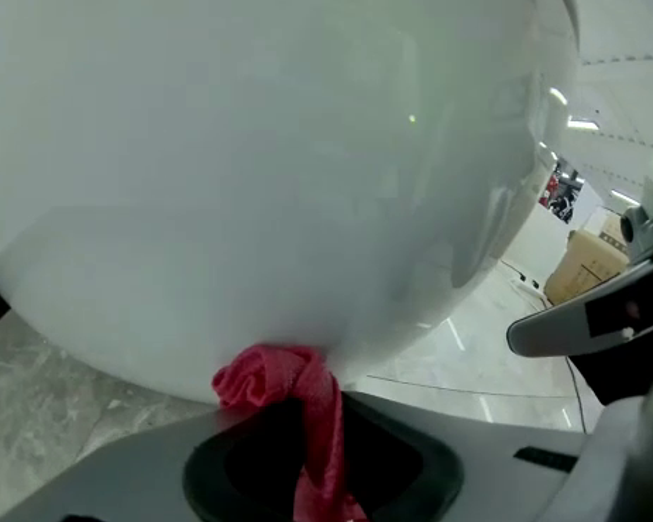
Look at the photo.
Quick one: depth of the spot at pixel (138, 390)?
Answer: 0.185 m.
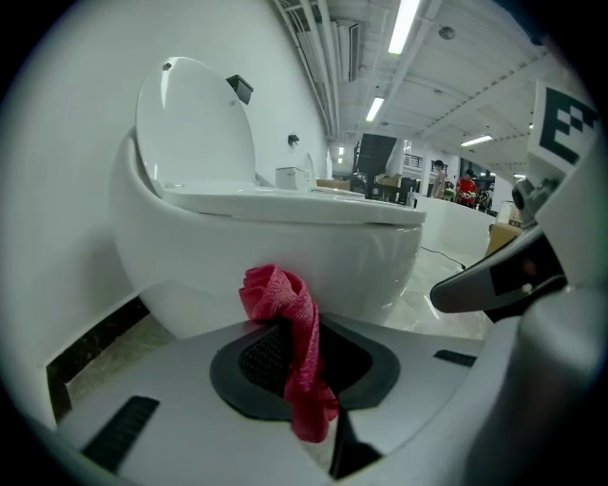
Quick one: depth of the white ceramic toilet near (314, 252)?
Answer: 0.108 m.
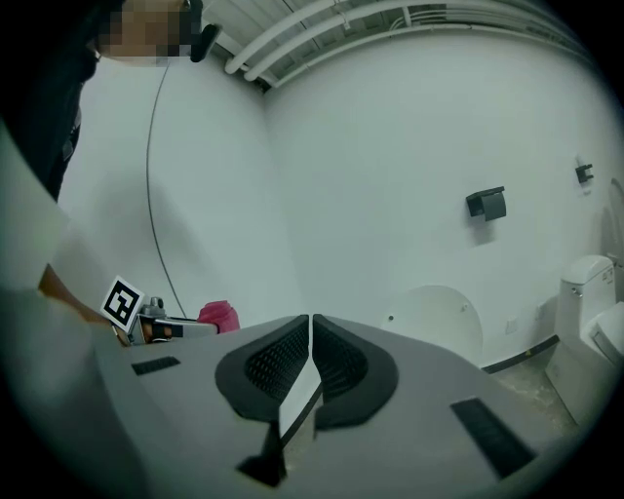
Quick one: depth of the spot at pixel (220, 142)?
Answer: 0.629 m.
